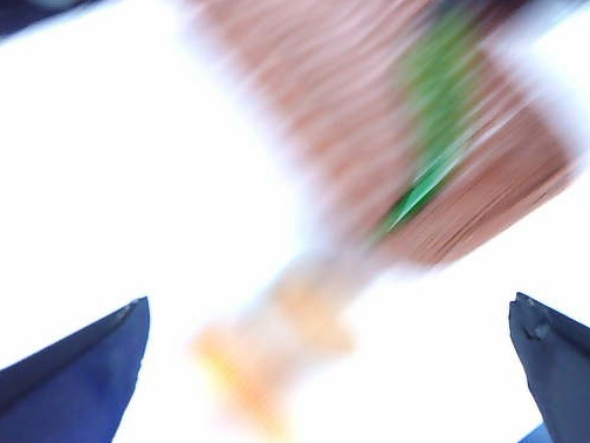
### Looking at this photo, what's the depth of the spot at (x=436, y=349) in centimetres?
40.0

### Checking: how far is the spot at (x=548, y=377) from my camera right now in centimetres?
8.7

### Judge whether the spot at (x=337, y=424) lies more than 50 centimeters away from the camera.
no

